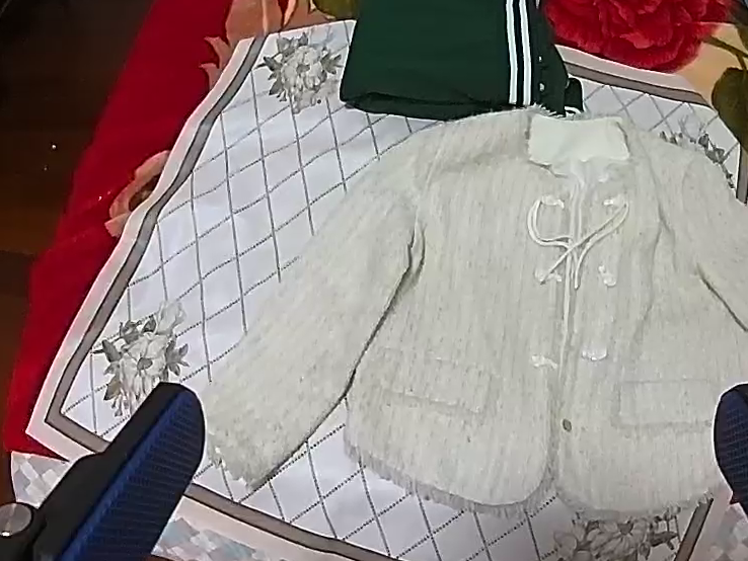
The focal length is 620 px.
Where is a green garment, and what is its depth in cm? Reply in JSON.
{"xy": [448, 41], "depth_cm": 89.2}
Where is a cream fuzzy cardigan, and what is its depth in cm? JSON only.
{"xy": [532, 302], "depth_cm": 76.9}
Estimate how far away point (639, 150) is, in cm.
86.3
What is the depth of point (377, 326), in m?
0.749
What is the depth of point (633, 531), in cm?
60.9
